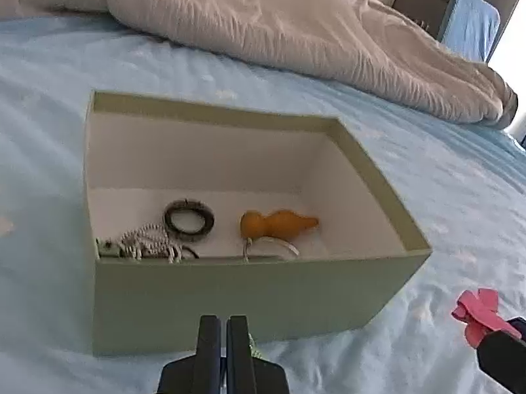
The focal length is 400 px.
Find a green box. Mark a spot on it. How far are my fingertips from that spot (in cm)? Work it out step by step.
Where the fingertips would meet: at (219, 328), depth ≈ 13.1 cm
Green box: at (151, 151), depth ≈ 35.7 cm
Ahead = object depth - fingertip depth = 35.7 - 13.1 = 22.6 cm
Right of the fingertips ≈ -6.2 cm
Down from the fingertips ≈ -10.0 cm
Straight-line distance = √(ahead² + right² + down²) = √(22.6² + (-6.2)² + (-10.0)²) = 25.5 cm
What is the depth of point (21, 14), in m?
0.593
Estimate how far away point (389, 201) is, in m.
0.319
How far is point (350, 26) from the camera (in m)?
0.810
